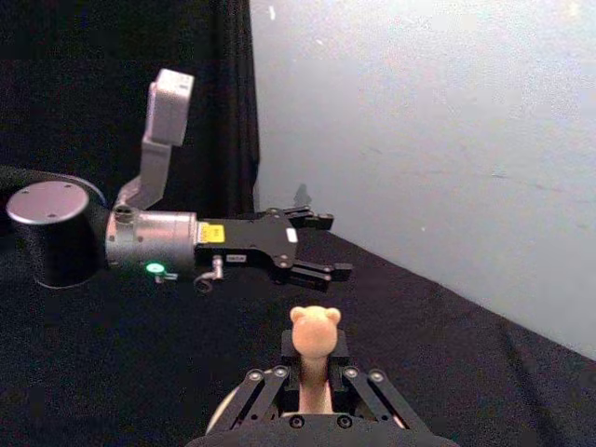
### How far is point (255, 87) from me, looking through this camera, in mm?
951 millimetres.

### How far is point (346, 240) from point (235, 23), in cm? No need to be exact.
61 centimetres.

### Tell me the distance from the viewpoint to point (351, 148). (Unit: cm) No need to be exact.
69 centimetres.

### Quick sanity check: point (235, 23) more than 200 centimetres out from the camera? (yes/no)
No.

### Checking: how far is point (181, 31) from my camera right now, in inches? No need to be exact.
35 inches.

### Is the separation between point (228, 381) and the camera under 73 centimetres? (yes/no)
Yes.

